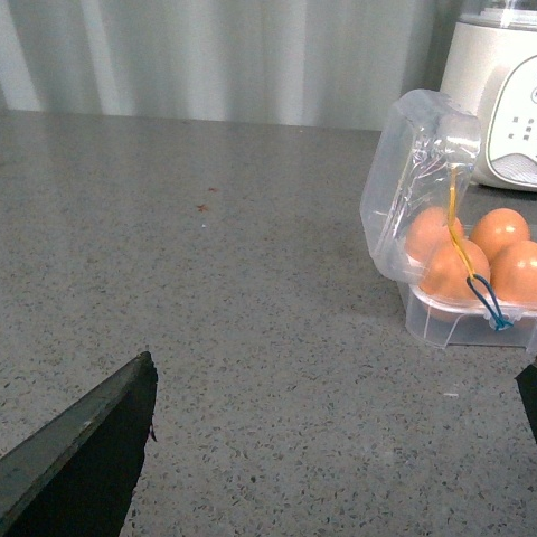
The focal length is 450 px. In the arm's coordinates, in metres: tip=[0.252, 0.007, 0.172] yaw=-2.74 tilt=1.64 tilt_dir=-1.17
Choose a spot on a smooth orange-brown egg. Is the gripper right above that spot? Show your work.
Smooth orange-brown egg: at (526, 273)
Where the gripper would land: below the image
Gap right in the image ≈ 0.122 m
Gap up in the image ≈ 0.144 m
Image right, in the arm's axes = (cos(yaw), sin(yaw)) = (cos(-2.74), sin(-2.74)) = (-0.920, -0.391)
Image up, in the arm's axes = (-sin(yaw), cos(yaw)) = (0.391, -0.920)
Move = gap right * image right + gap up * image up = 0.122 * (-0.920, -0.391) + 0.144 * (0.391, -0.920) = (-0.056, -0.180) m
Target = tip + move = (0.252, 0.007) + (-0.056, -0.180) = (0.196, -0.173) m
Length of the move = sqrt((-0.056)^2 + (-0.180)^2) = 0.189 m
Lined up (within 0.02 m)? 0.189 >= 0.02, so no
